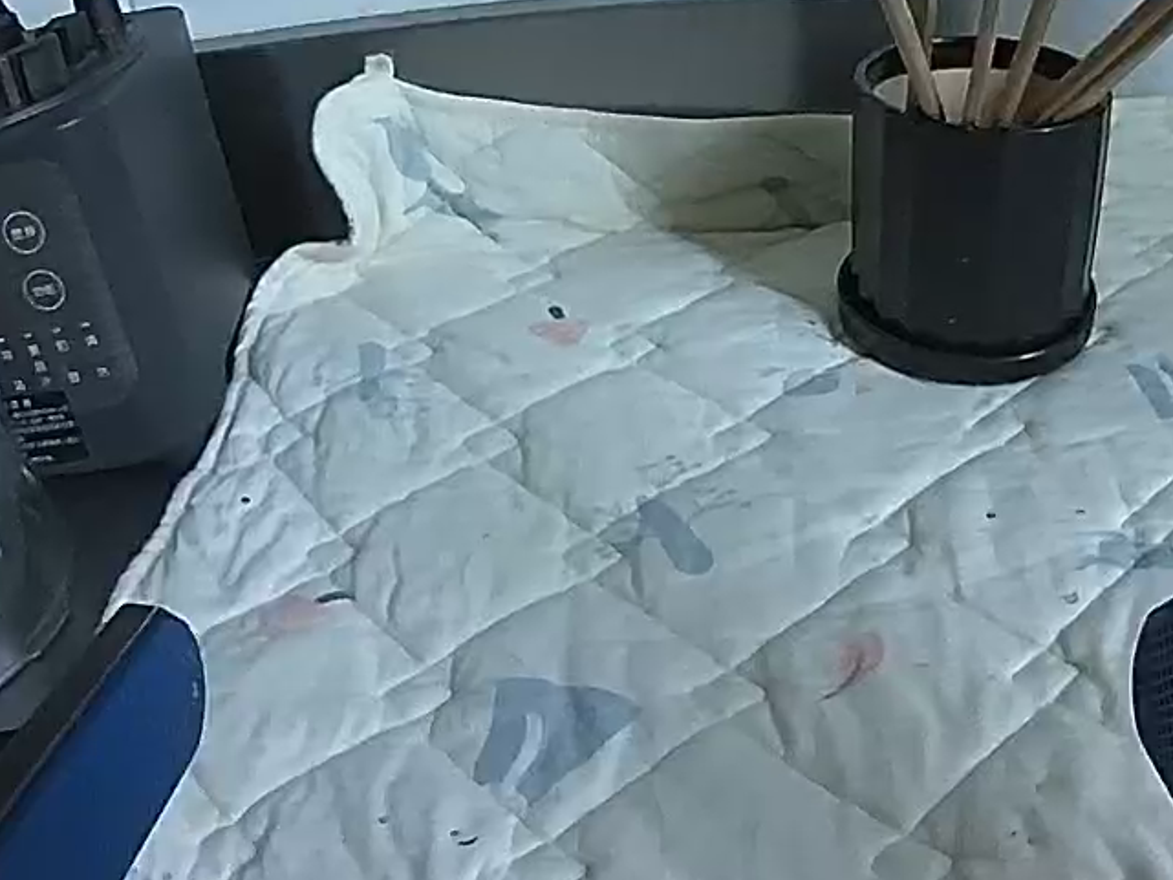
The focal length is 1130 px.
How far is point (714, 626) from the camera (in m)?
0.340
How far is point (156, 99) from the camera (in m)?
0.431
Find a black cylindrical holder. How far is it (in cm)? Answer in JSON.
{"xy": [970, 266], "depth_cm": 42.3}
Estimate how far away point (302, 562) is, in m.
0.376
